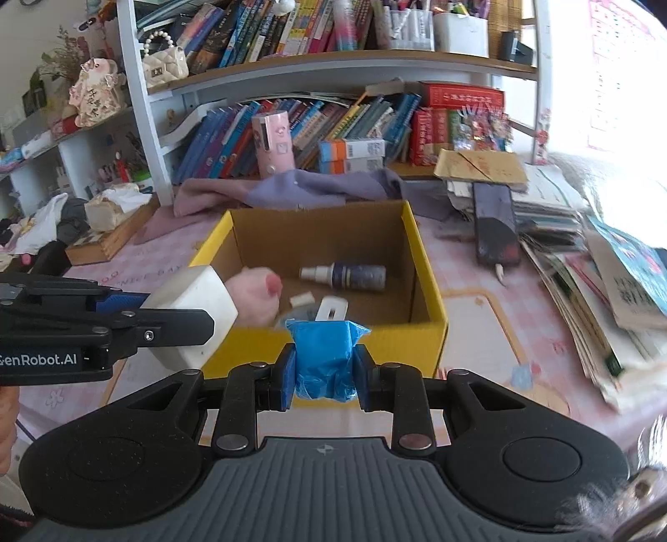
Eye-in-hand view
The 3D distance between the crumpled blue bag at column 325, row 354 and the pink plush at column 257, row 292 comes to 215 millimeters.
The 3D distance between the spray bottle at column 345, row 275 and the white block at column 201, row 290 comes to 271 millimeters.
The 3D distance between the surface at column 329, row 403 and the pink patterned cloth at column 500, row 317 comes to 250 millimeters.
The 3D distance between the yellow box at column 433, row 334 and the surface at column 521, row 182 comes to 432 millimeters.
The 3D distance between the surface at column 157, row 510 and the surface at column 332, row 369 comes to 100 millimeters.
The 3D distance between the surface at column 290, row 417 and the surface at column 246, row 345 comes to 106 millimeters.
